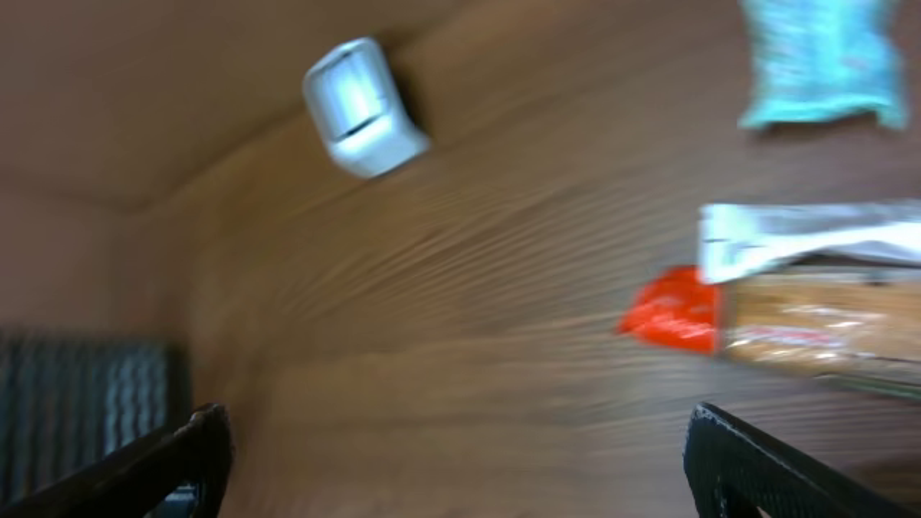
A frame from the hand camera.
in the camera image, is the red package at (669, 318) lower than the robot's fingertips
no
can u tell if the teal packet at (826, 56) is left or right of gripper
right
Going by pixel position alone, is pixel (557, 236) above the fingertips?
yes
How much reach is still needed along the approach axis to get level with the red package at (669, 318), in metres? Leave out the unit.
0.199
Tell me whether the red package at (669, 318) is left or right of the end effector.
right
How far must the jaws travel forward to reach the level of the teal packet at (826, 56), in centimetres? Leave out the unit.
27.3
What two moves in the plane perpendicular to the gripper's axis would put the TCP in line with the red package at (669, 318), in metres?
right: 0.143 and down: 0.098
